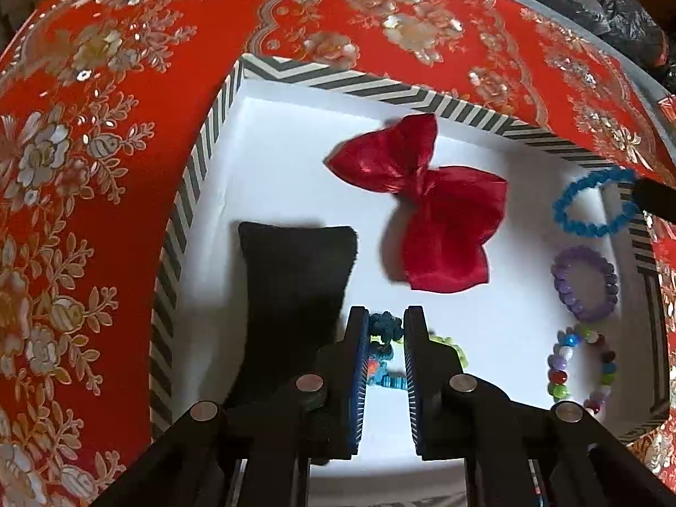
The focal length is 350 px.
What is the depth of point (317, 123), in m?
0.20
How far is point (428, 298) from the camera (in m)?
0.18
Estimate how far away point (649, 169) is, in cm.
36.2
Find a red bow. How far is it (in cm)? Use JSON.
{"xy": [458, 214], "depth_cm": 18.7}
